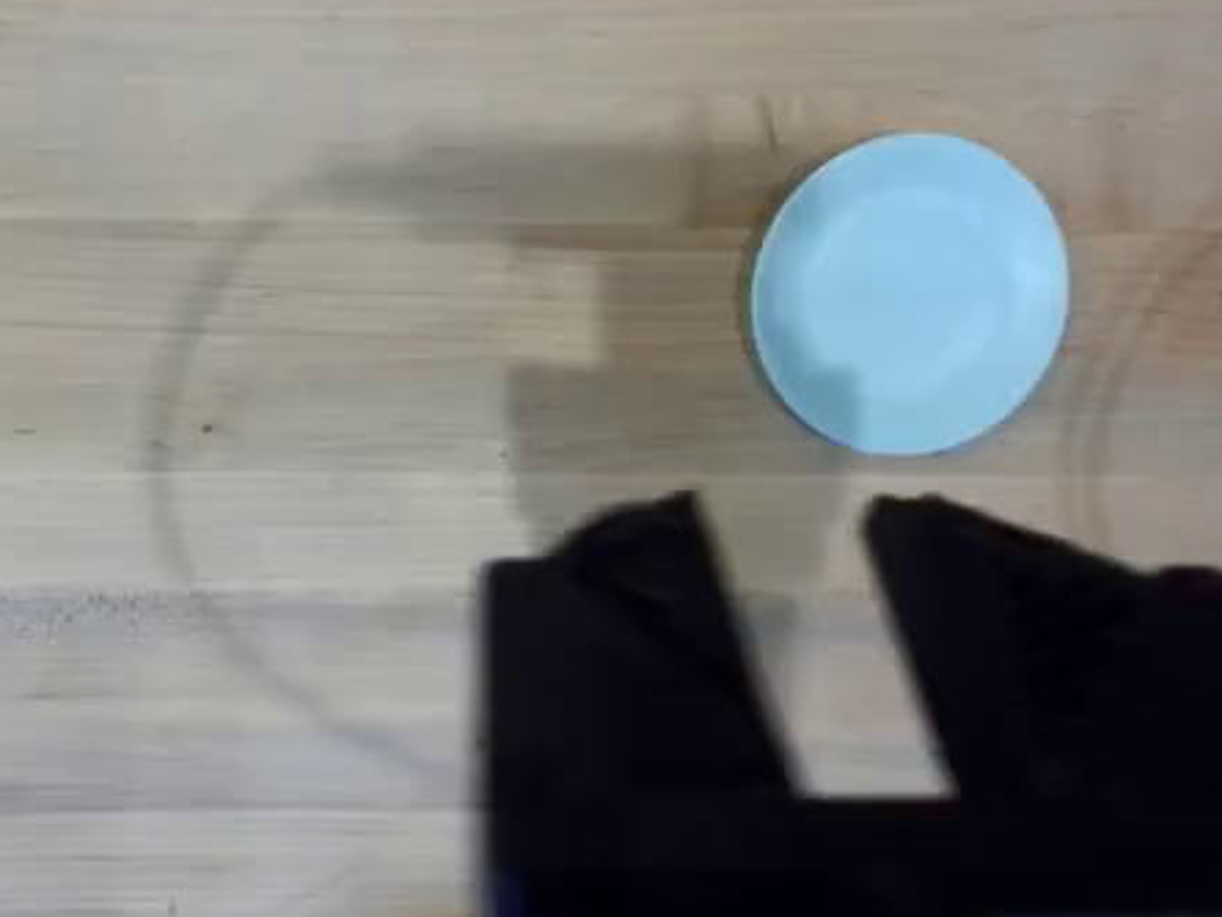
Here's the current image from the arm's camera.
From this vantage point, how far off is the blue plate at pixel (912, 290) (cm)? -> about 36.4cm
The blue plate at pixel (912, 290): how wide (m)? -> about 0.116m
